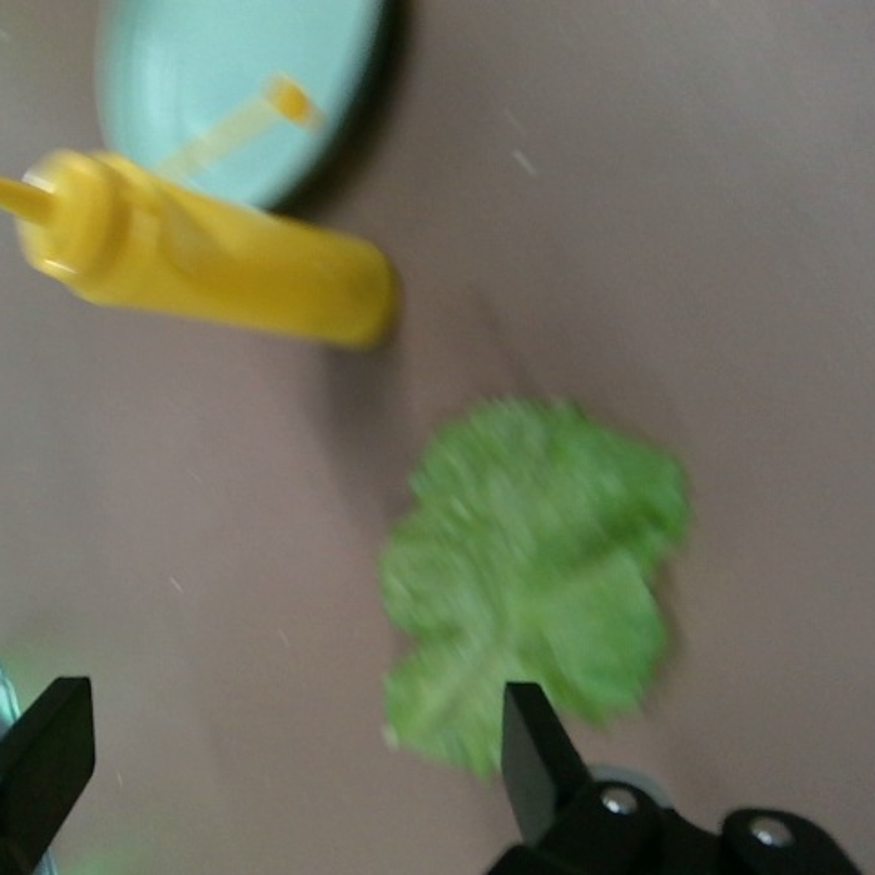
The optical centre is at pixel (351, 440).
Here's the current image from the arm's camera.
Starting at the gripper's fingertips, how far do you go along each camera axis (x right, y down, z forward) to get to the yellow squeeze bottle? Answer in cm as x, y, z.
[-5.8, -12.1, 4.3]
vector from the fingertips to the leaf, camera axes (x right, y down, z forward), in cm?
[7.4, -1.1, 10.2]
